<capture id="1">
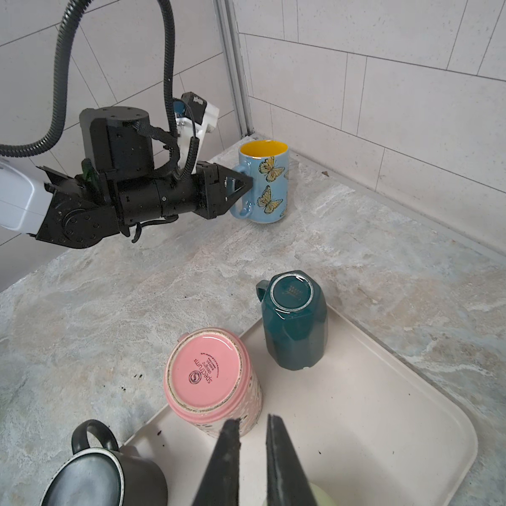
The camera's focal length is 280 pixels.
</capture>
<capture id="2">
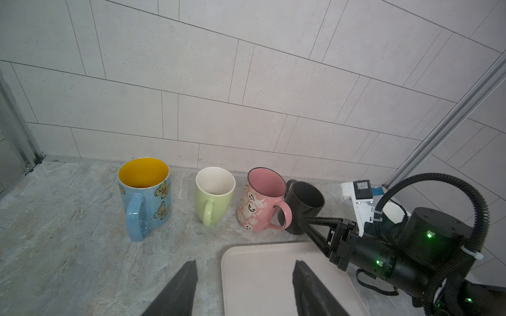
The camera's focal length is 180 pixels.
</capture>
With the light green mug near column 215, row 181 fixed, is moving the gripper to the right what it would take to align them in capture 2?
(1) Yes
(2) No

2

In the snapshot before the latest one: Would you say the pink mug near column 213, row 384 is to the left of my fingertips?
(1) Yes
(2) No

1

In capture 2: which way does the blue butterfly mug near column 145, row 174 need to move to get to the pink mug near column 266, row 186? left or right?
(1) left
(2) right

2

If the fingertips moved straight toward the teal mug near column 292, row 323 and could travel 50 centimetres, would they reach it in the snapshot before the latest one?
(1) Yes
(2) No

1

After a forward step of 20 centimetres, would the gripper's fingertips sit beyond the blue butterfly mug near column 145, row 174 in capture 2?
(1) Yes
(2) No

2

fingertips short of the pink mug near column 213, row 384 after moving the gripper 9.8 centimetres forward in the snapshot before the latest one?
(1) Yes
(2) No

1

